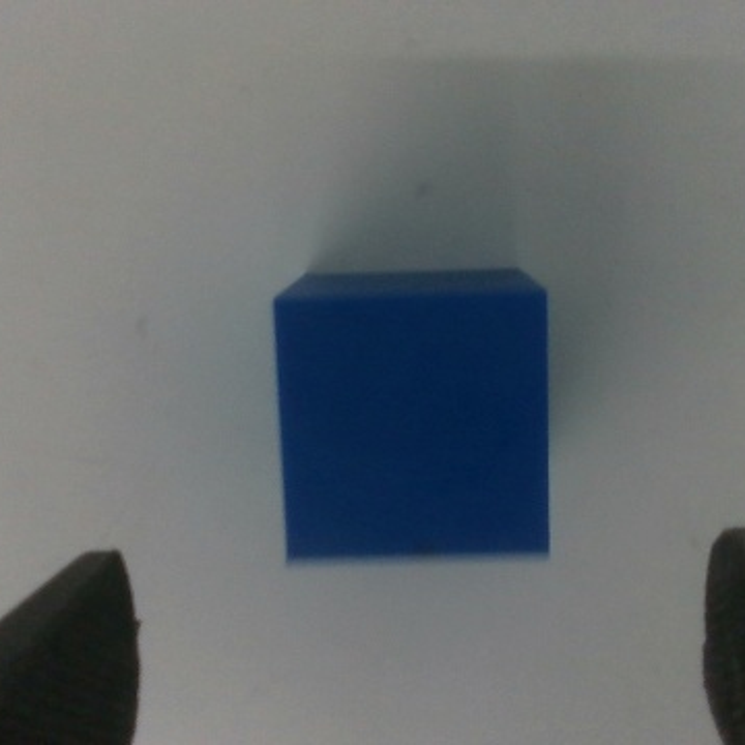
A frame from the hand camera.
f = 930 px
to get to the blue cube, which way does the gripper go and how far on each axis
I need it in inches. Reply in plain English.

I can touch the blue cube with my fingertips by moving 0 inches left, 0 inches up and 2 inches forward.

